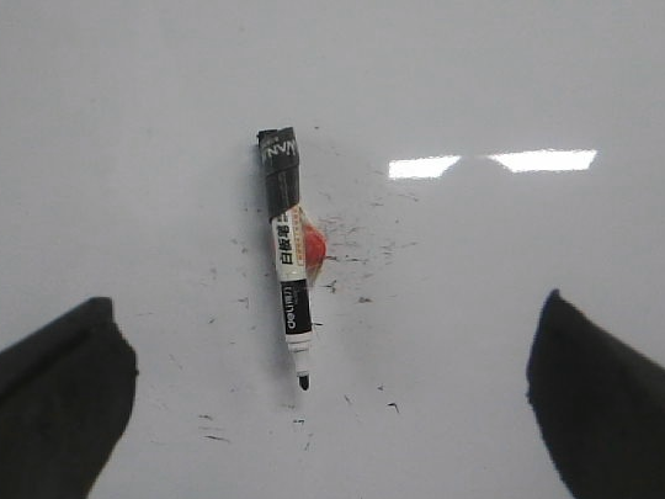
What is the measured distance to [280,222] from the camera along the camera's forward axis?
31.5cm

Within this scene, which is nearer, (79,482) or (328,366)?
(79,482)

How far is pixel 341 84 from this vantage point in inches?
13.14

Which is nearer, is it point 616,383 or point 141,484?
point 616,383

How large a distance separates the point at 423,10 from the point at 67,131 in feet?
0.69

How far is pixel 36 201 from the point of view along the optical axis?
0.34m

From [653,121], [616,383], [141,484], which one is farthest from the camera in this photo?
[141,484]

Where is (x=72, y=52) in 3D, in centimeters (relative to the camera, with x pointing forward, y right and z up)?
(33.5, -14.6, 11.1)

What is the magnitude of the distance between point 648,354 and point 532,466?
0.09 meters

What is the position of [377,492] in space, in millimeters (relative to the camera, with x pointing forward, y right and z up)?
(351, 25, -135)

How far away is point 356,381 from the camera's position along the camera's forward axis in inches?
13.65

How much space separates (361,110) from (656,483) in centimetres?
28.2

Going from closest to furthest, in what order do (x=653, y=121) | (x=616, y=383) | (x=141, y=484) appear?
(x=616, y=383)
(x=653, y=121)
(x=141, y=484)

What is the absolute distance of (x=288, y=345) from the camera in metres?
0.32

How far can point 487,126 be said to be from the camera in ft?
1.10

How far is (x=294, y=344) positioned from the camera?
32.0 centimetres

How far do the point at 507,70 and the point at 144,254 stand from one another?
0.23 metres

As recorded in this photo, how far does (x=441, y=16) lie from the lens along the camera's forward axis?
329 millimetres

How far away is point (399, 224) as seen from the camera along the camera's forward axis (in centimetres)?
34.0

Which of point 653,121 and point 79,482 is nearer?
point 79,482

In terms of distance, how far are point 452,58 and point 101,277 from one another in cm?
23.3

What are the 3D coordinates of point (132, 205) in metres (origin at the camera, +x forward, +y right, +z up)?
(0.342, -0.113, 0.025)

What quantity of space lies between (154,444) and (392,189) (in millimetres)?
197
